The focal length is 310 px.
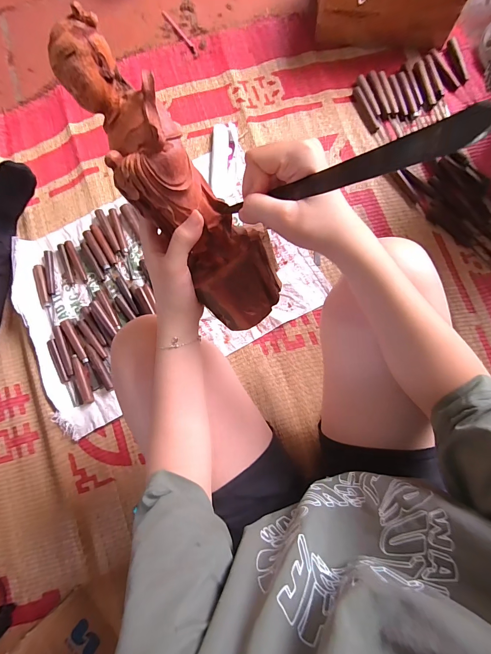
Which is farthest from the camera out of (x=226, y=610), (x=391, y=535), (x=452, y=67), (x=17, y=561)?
(x=452, y=67)

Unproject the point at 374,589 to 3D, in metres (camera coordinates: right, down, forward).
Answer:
(0.084, 0.173, 0.195)

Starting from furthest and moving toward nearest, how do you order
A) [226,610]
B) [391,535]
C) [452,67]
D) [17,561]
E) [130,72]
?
[130,72] > [452,67] > [17,561] > [391,535] > [226,610]

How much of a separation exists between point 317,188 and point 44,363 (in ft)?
2.331

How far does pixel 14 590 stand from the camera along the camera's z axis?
0.615 m

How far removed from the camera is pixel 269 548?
0.977 feet

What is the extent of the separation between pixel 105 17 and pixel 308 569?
1.299 m

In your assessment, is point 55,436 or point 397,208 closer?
point 55,436

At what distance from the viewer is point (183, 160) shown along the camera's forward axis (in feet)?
0.814

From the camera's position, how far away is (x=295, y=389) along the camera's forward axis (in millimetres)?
680

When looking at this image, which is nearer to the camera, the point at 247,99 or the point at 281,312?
the point at 281,312

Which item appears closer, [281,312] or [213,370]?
[213,370]

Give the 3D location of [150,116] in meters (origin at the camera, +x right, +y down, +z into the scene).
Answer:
(-0.070, -0.154, 0.234)

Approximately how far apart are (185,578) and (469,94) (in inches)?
42.70

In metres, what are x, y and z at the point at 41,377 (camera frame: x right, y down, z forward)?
(-0.457, 0.116, 0.677)

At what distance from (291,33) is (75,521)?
50.52 inches

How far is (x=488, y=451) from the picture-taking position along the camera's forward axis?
244 mm

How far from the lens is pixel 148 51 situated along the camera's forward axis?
2.826 feet

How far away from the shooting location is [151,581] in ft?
0.680

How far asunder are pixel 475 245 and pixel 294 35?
70.4cm

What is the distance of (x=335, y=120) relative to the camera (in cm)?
78.7

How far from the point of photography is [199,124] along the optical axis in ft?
2.644

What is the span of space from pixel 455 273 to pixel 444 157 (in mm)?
265
